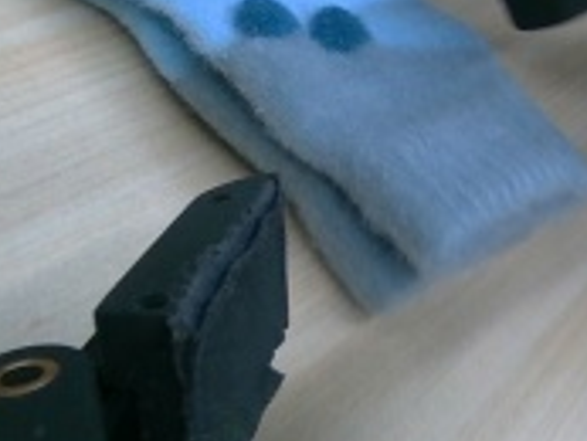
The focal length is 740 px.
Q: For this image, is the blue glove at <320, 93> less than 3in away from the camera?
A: no
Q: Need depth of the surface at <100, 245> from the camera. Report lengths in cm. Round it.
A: 15cm
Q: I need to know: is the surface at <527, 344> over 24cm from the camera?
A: no
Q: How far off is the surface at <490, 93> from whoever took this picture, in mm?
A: 167mm
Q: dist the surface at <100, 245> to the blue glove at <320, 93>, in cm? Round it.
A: 5cm
